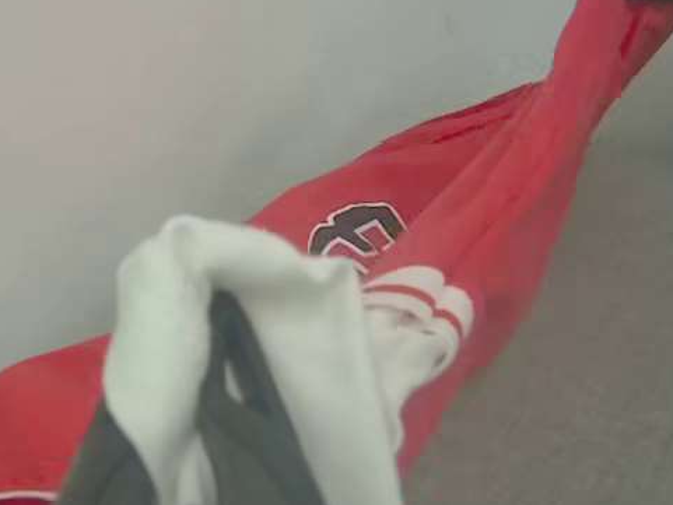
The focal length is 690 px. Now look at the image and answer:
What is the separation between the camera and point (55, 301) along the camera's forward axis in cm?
37.0

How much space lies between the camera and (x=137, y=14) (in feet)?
1.220

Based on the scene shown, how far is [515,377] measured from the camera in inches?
10.01

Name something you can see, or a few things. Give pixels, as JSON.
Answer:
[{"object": "bunched white sleeve", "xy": [161, 346]}, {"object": "garment", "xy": [514, 162]}]

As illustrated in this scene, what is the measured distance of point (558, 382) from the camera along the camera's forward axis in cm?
25.0

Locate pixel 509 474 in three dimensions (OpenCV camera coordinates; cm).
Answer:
(5.2, 6.8, 21.8)

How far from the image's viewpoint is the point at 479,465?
0.221 meters

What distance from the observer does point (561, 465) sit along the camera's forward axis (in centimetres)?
22.0

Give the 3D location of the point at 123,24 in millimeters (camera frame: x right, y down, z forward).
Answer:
(-117, -127, 368)

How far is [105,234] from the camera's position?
0.389 m

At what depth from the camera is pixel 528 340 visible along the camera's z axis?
0.269 metres
